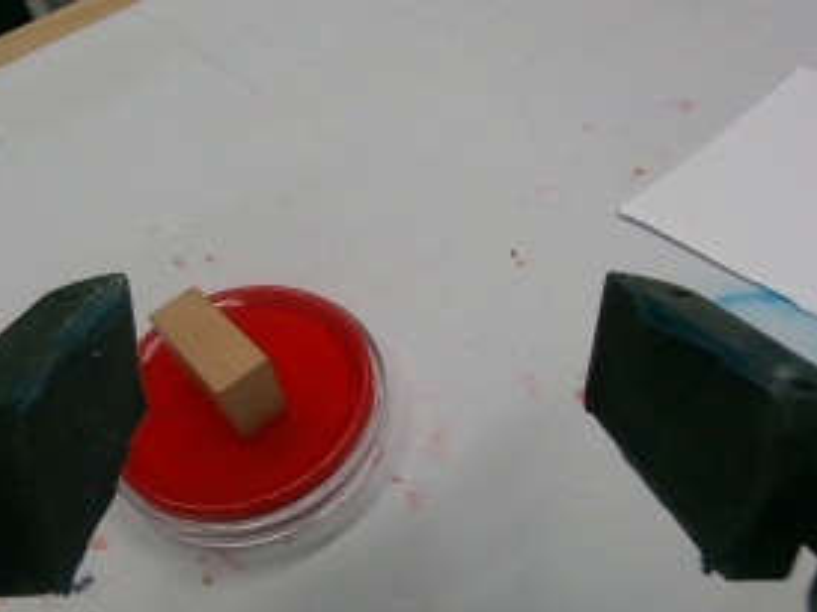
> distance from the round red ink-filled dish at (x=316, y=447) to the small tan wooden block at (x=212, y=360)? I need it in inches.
1.3in
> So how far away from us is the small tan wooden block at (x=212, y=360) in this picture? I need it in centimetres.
15.5cm
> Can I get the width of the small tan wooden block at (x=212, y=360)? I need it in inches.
0.6in
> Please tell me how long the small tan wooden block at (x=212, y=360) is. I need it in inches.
1.6in
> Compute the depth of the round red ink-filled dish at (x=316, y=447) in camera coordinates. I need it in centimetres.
16.4cm
